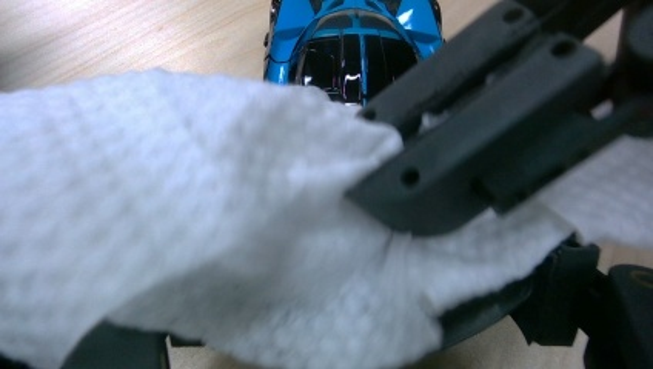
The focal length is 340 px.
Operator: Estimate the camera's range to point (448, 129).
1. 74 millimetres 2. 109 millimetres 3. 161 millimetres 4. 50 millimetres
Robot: 4
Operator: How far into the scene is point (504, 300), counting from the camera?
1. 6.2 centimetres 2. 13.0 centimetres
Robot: 1
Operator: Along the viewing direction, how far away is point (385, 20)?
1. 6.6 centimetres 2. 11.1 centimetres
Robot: 2
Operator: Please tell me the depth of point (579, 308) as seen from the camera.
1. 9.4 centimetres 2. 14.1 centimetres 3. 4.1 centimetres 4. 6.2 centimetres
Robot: 4
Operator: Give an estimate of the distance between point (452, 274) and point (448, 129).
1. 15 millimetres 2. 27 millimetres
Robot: 2
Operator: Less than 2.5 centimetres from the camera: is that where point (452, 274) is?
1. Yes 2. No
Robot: 2
